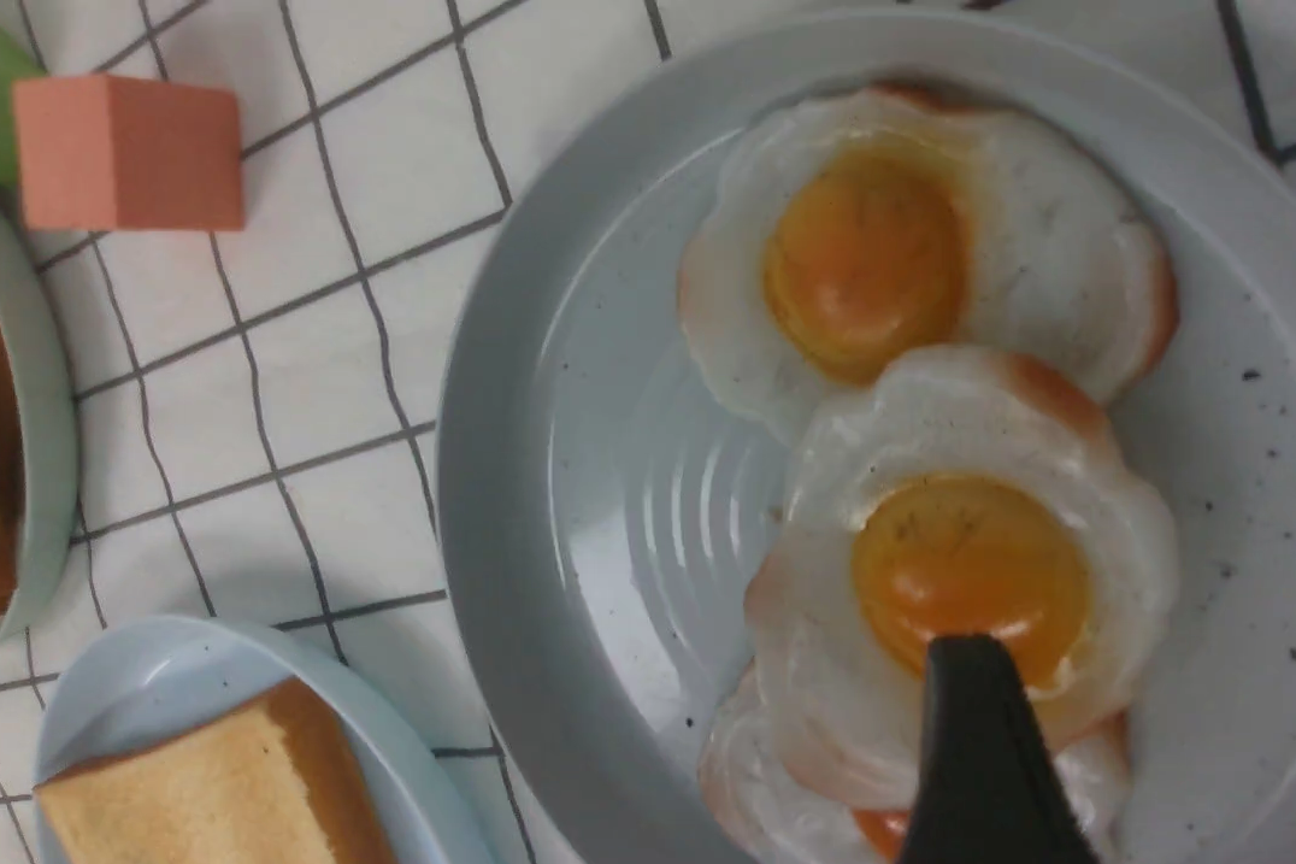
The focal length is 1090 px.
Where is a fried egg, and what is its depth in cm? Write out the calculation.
Position in the image: (920, 224)
Edge pixels: (679, 284), (1148, 224)
Size in pixels = sqrt((1148 - 679)**2 + (284 - 224)**2) = 473 px
True size ~ 8.5 cm
Distance = focal length * true size / size in pixels = 1090 * 8.5 / 473 = 19.6 cm
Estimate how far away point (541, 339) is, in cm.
23.3
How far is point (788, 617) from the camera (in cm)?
20.1
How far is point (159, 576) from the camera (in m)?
0.322
